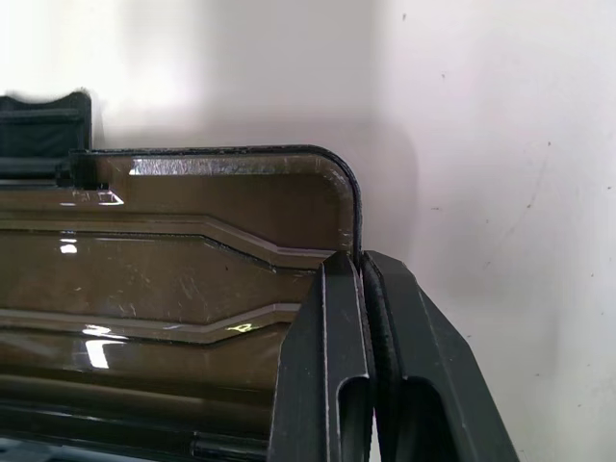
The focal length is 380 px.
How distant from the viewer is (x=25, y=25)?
0.390 feet

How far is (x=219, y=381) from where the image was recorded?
11.5cm

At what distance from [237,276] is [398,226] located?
0.05 meters

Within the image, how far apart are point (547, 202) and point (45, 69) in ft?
0.51

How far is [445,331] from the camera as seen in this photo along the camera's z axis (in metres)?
0.07

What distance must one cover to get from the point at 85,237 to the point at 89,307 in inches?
0.92

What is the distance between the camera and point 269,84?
0.11 m

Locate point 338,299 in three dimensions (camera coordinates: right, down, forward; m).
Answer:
(0.007, 0.013, 0.071)

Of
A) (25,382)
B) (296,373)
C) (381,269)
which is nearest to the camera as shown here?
(296,373)

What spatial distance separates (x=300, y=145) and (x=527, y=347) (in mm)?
84

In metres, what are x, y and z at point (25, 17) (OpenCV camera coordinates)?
(-0.088, -0.067, 0.119)

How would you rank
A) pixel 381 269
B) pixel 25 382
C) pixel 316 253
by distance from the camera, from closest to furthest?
pixel 381 269, pixel 316 253, pixel 25 382

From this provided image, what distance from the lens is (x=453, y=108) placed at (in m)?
0.10

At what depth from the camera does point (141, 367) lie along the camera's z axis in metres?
0.12

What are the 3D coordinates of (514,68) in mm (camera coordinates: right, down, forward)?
(55, -42, 98)

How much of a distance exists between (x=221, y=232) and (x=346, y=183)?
37 millimetres

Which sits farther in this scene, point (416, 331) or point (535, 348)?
point (535, 348)

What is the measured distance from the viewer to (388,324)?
0.07 metres

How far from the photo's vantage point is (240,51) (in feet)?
0.35

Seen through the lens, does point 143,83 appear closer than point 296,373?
No

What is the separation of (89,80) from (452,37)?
108mm

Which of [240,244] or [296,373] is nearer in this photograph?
[296,373]

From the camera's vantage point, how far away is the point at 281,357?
0.202ft
